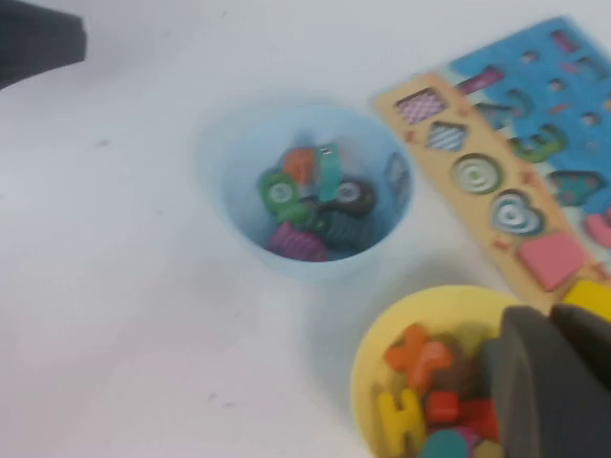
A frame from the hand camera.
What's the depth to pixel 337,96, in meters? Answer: 0.494 m.
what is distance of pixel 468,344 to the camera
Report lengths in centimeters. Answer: 36.6 cm.
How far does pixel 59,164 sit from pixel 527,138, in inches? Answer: 13.5 in.
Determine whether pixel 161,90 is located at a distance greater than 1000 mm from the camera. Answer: No.
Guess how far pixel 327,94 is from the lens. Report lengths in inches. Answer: 19.5 in.
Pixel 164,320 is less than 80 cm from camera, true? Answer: Yes.
